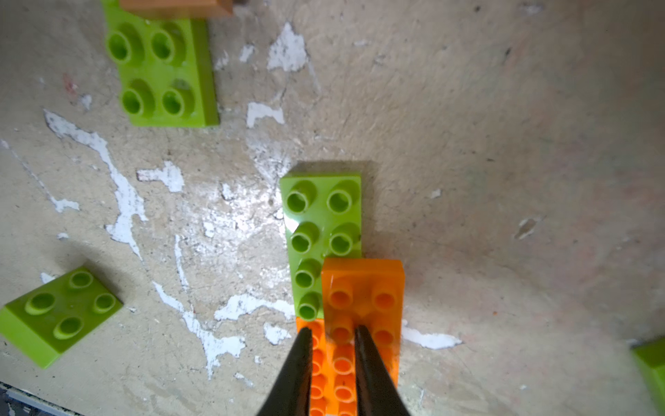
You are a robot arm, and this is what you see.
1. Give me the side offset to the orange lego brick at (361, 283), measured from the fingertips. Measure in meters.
0.011 m right
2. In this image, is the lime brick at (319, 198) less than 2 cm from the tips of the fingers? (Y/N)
N
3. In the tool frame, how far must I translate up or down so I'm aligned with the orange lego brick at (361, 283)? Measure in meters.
0.023 m up
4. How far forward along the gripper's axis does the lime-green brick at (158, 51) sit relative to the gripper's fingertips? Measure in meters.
0.028 m
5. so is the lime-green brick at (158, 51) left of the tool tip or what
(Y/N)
Y
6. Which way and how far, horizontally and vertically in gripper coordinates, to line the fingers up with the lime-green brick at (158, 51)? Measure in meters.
0.059 m left, 0.096 m up
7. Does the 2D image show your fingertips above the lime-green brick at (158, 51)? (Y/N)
N
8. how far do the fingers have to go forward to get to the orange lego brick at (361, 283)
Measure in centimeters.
0.5 cm
